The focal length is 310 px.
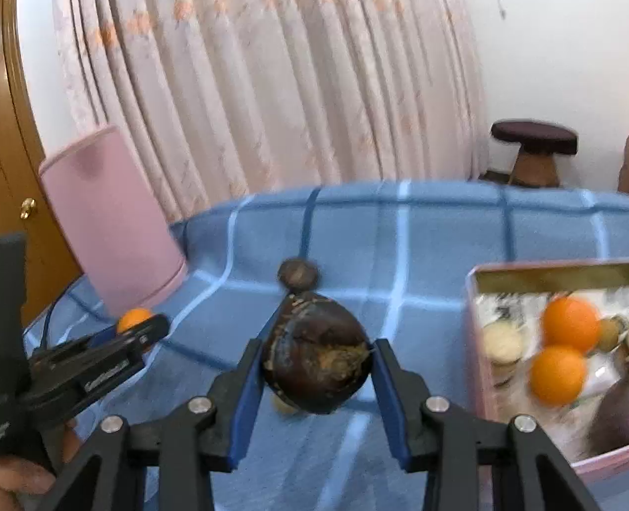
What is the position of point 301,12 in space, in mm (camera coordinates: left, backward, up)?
(55, -967, 1021)

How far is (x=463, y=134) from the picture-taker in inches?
72.54

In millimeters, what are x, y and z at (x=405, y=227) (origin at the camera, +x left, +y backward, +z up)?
(-87, -284, 28)

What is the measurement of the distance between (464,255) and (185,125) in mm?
944

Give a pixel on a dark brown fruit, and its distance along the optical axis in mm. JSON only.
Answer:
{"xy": [316, 358], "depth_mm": 96}

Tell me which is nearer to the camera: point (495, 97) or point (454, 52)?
point (454, 52)

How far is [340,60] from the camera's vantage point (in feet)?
3.564

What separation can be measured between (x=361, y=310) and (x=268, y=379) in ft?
0.535

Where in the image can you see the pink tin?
(484, 328)

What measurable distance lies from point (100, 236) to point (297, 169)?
3.243 ft

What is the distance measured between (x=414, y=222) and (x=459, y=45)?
212.8 cm

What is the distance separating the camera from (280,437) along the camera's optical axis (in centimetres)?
16.7

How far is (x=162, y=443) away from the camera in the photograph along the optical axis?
0.182 ft

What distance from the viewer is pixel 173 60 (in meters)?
0.785

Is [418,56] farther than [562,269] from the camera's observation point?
Yes

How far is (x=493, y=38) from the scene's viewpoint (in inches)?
60.93

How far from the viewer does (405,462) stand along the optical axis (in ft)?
0.196

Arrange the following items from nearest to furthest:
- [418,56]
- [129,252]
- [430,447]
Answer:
[430,447] < [129,252] < [418,56]

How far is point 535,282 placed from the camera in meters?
0.187
